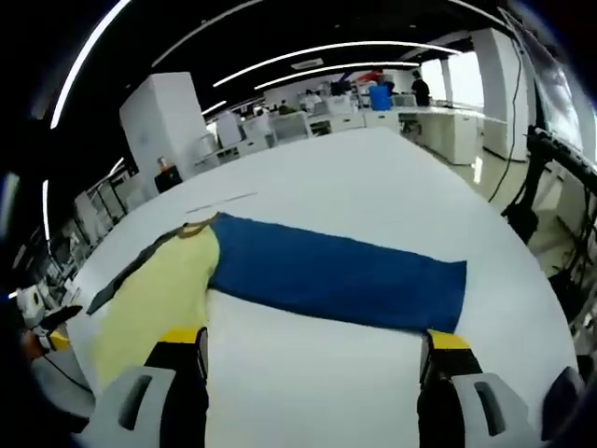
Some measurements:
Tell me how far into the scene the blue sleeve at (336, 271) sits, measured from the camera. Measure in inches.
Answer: 8.1 in from the camera.
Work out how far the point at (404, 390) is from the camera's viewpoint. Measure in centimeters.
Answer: Around 10.3 cm.
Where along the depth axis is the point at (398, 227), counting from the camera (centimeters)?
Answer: Depth: 23.3 cm.
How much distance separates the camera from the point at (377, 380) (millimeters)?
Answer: Maybe 117 mm.
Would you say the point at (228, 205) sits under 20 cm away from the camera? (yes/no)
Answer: no
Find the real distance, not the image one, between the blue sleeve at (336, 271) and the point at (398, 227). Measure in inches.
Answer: Roughly 4.0 in in a straight line.
